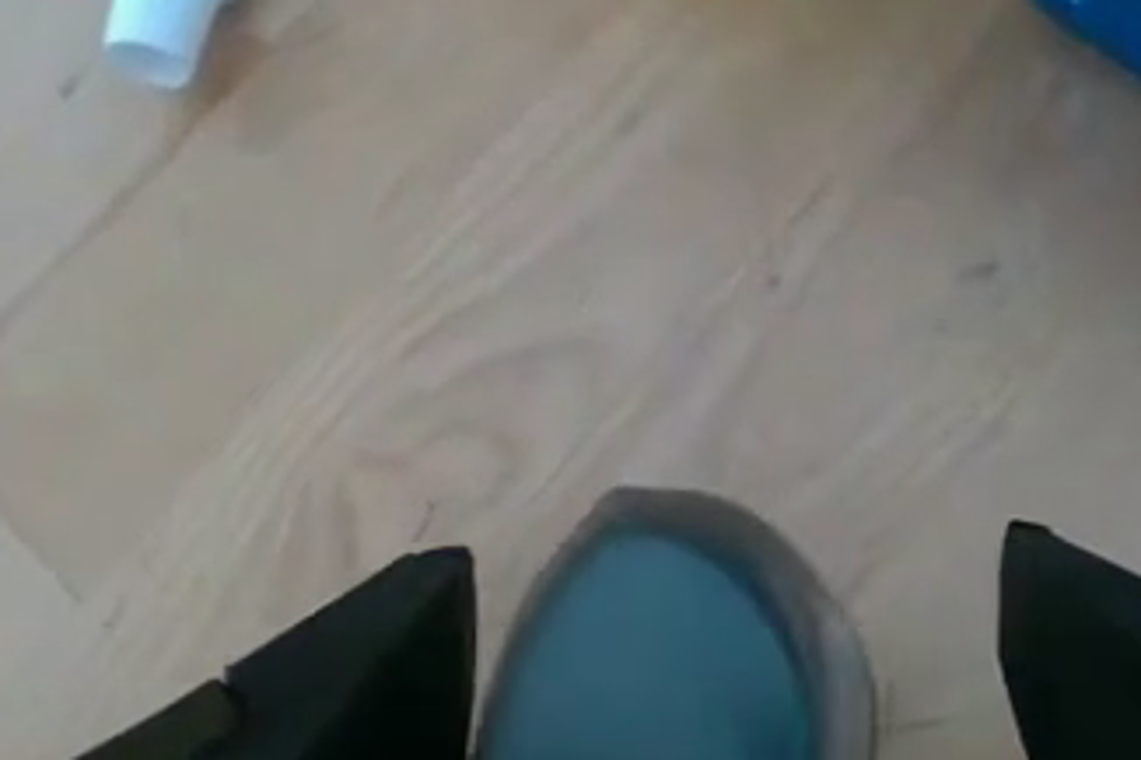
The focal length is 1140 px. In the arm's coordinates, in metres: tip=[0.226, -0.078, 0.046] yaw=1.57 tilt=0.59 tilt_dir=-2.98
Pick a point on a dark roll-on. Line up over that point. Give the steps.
Dark roll-on: at (652, 747)
Going straight down, the gripper lands at: (730, 570)
Error right in the picture ≈ -0.005 m
Error up in the picture ≈ -0.014 m
Picture right, in the arm's axes = (cos(yaw), sin(yaw)) = (cos(1.57), sin(1.57)) = (0.001, 1.000)
Picture up, in the arm's axes = (-sin(yaw), cos(yaw)) = (-1.000, 0.001)
Move = error right × picture right + error up × picture up = -0.005 × (0.001, 1.000) + (-0.014) × (-1.000, 0.001) = (0.014, -0.005) m
Target = tip + move = (0.226, -0.078) + (0.014, -0.005) = (0.240, -0.083) m
Distance to move = √(0.014² + (-0.005)²) = 0.015 m
Lined up before the move (within 0.02 m)? 0.015 < 0.02, so yes
